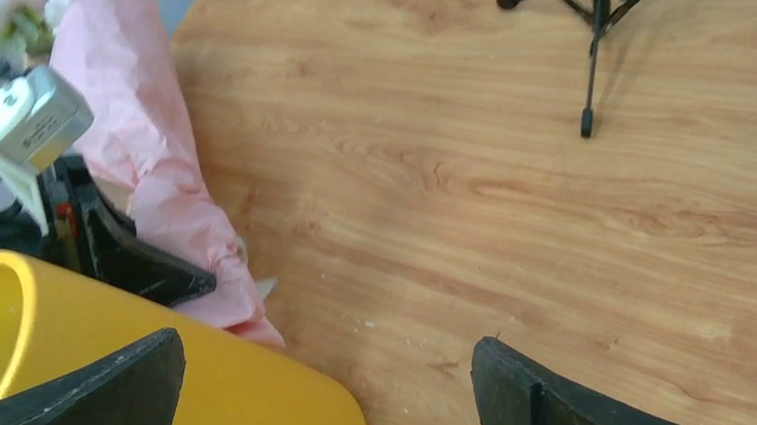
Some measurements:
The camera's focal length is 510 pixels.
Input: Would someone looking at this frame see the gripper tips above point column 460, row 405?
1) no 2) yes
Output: 2
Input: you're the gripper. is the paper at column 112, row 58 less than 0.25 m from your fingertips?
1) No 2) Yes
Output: 1
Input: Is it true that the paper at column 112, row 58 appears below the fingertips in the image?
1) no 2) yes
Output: 1
